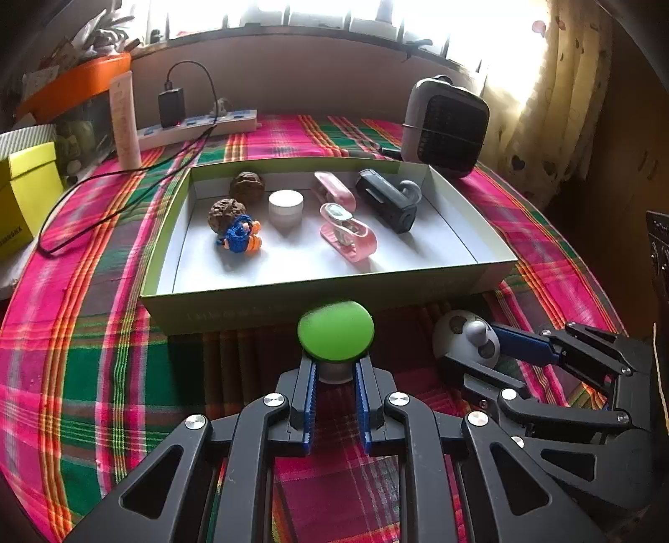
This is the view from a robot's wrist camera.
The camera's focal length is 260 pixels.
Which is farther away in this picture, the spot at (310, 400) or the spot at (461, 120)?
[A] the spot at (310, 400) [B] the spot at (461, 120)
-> B
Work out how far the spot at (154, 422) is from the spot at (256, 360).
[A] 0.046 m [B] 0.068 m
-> B
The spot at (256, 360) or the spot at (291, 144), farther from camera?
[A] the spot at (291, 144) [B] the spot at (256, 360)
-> A
